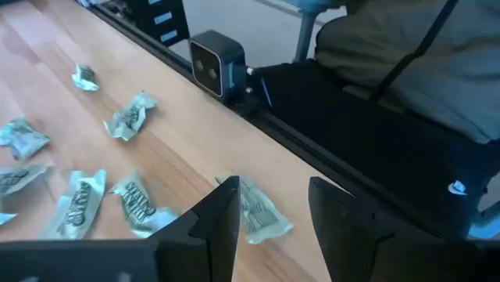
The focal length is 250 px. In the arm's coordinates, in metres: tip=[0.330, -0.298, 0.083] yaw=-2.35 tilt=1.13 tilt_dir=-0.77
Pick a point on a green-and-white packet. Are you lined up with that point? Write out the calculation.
Green-and-white packet: pixel (266, 224)
Going straight down, the gripper lands at: (270, 249)
Gap right in the image ≈ -0.003 m
Gap up in the image ≈ 0.013 m
Image right, in the arm's axes = (cos(yaw), sin(yaw)) = (cos(-2.35), sin(-2.35)) = (-0.703, -0.711)
Image up, in the arm's axes = (-sin(yaw), cos(yaw)) = (0.711, -0.703)
Move = gap right × image right + gap up × image up = -0.003 × (-0.703, -0.711) + 0.013 × (0.711, -0.703) = (0.011, -0.007) m
Target = tip + move = (0.330, -0.298) + (0.011, -0.007) = (0.341, -0.305) m
Length of the move = √(0.011² + (-0.007)²) = 0.013 m
Lined up (within 0.02 m)? 0.013 < 0.02, so yes
